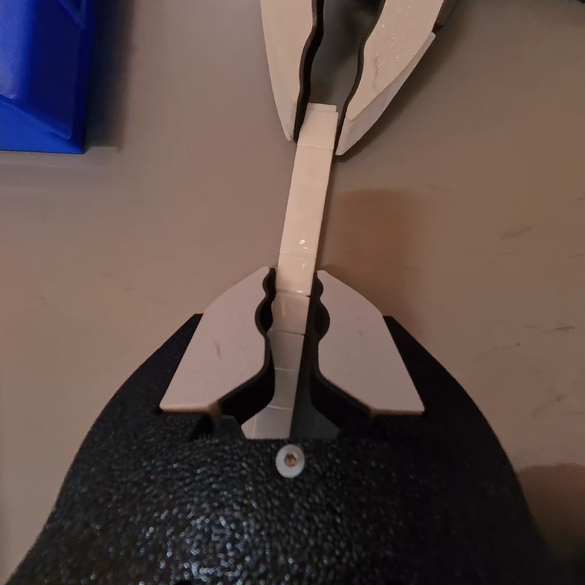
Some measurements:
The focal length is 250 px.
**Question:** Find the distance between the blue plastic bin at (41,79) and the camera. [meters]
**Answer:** Close to 0.115 m.

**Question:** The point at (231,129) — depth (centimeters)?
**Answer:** Maybe 15.5 cm.

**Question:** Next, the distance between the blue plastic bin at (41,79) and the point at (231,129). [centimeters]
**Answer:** That's roughly 8.9 cm.

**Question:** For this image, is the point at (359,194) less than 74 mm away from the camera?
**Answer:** Nope

